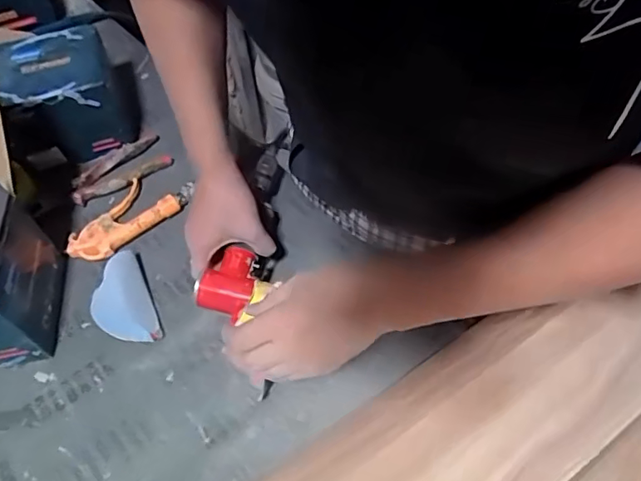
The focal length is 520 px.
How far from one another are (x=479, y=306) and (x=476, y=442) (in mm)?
178

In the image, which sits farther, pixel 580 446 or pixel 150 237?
pixel 150 237

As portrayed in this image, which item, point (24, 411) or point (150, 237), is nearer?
point (24, 411)

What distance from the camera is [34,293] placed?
21.27 inches

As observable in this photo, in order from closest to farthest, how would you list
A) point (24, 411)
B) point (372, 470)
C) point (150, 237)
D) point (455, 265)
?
1. point (455, 265)
2. point (372, 470)
3. point (24, 411)
4. point (150, 237)

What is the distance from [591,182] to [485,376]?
0.242 metres

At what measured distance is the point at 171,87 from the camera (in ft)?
1.518

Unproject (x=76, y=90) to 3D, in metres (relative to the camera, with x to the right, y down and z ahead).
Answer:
(-0.291, -0.179, 0.639)

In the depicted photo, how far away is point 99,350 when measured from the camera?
54.4 centimetres

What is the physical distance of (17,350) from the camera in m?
0.525

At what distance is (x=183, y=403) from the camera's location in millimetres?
506

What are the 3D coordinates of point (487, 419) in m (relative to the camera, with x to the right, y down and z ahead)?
(0.153, 0.164, 0.460)

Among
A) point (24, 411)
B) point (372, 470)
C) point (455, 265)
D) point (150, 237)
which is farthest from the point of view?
point (150, 237)

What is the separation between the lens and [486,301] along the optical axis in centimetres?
33.8

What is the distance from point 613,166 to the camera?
0.299 meters

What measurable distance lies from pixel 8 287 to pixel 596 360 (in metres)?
0.560

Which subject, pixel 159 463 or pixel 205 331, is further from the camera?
pixel 205 331

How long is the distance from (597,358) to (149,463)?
0.434m

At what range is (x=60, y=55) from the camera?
685mm

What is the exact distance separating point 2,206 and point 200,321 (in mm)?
217

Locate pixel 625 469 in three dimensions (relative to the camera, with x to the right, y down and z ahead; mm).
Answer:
(256, 192, 415)

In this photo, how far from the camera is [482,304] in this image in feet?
1.113

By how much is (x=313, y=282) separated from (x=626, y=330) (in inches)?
13.29
